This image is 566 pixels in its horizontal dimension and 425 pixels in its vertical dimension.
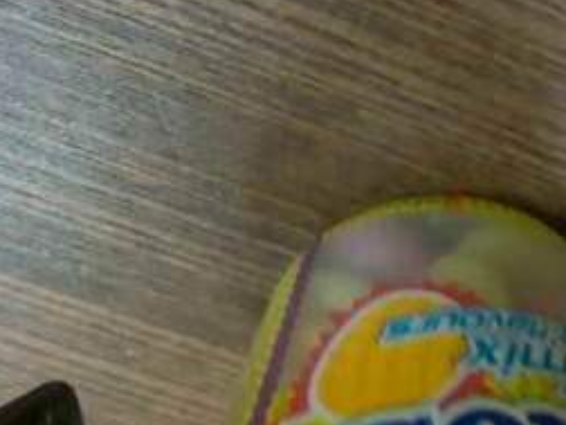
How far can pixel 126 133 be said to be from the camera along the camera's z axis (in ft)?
0.386

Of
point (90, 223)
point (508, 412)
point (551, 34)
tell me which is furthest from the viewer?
point (90, 223)

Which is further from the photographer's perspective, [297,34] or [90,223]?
[90,223]

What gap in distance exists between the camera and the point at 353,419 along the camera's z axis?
76 mm

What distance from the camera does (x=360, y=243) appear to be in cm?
10.6

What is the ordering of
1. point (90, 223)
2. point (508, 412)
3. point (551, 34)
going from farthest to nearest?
point (90, 223) → point (551, 34) → point (508, 412)

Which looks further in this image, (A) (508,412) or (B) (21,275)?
(B) (21,275)

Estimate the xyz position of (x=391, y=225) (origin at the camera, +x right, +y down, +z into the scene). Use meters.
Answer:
(0.016, 0.002, 0.106)

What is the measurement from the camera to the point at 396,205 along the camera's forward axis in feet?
0.367

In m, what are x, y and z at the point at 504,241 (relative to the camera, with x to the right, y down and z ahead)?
(0.031, 0.004, 0.098)

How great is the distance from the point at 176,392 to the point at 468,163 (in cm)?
7.3

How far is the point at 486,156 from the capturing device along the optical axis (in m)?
0.107

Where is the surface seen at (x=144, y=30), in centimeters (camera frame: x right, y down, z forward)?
(-1.9, -2.6, 10.8)

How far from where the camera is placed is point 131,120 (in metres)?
0.116

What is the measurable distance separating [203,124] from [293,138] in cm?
1.4

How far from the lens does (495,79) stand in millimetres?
100

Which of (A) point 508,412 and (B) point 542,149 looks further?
(B) point 542,149

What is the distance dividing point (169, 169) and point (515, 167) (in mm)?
54

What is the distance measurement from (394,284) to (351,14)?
0.123 ft

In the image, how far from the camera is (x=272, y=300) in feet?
0.386

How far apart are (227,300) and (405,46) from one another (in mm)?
56

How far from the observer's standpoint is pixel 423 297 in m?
0.088
